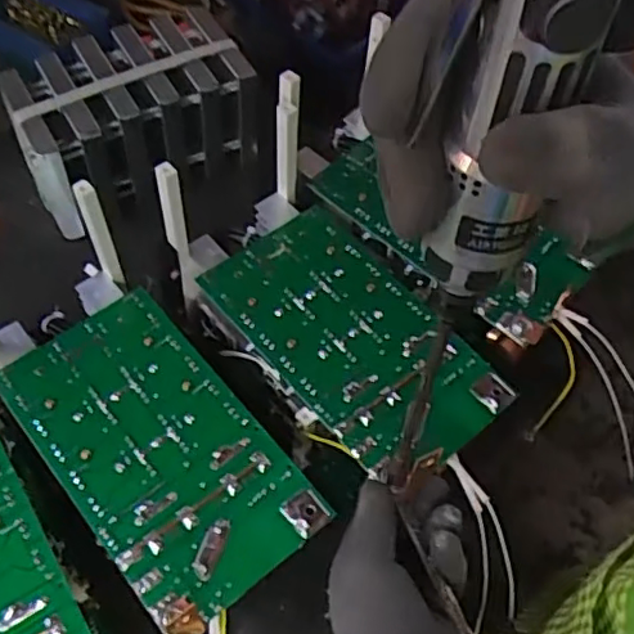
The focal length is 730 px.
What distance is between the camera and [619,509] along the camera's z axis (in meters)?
1.417

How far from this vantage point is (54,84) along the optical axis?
2.265 feet

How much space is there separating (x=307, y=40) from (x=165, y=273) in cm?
119.2

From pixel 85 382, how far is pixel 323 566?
23.3 centimetres

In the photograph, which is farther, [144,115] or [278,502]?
[144,115]

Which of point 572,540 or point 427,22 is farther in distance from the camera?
point 572,540

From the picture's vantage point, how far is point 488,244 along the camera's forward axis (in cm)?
25.5

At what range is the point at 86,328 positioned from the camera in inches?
20.74

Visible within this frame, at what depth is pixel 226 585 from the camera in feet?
1.434

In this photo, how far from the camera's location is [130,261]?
0.705 m

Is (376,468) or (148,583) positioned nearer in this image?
(148,583)

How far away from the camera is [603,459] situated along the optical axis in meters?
1.419

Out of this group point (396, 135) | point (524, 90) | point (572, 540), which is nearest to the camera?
point (524, 90)

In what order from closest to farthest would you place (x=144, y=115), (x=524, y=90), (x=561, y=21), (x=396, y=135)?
(x=561, y=21) < (x=524, y=90) < (x=396, y=135) < (x=144, y=115)

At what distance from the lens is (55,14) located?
86.3 centimetres

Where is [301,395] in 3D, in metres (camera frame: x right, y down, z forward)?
(-0.011, 0.055, 0.513)

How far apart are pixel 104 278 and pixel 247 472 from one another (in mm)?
196

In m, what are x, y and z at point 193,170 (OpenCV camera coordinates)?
(-0.128, -0.152, 0.754)

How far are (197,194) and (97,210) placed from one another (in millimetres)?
264

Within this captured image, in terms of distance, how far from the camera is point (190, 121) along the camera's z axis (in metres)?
0.714

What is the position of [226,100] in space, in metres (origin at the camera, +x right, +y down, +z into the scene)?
(-0.089, -0.213, 0.716)

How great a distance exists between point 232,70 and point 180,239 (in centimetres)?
23.9

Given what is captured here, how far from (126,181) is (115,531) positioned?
40.5 centimetres
